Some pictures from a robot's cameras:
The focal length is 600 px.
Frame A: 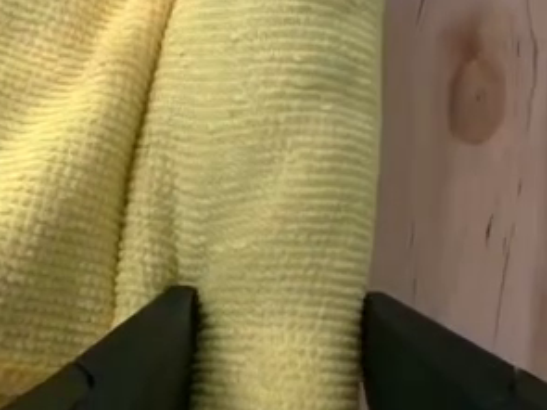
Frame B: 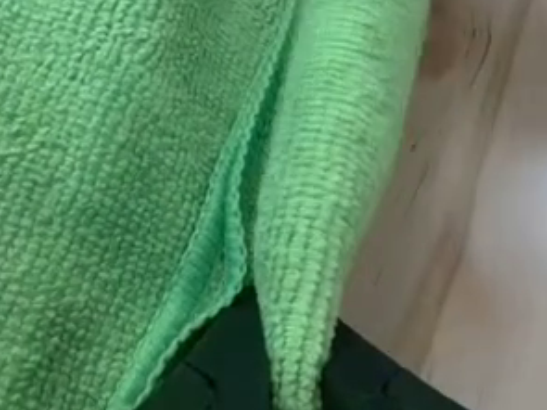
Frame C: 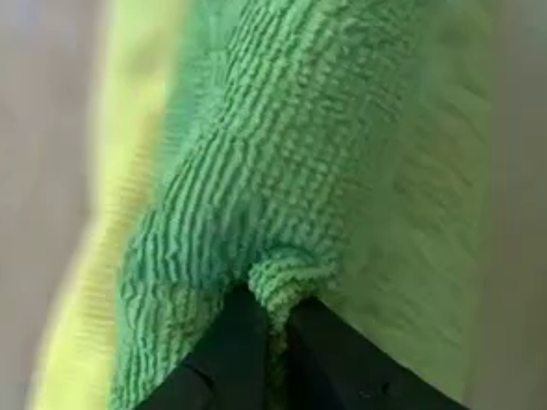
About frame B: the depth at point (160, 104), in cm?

Estimated at 11.3 centimetres.

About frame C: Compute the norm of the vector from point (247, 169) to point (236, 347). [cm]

Roughly 3.3 centimetres in a straight line.

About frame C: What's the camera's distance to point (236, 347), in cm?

Looks like 8.0 centimetres.

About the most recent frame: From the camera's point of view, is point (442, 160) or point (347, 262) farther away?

The farther one is point (442, 160).

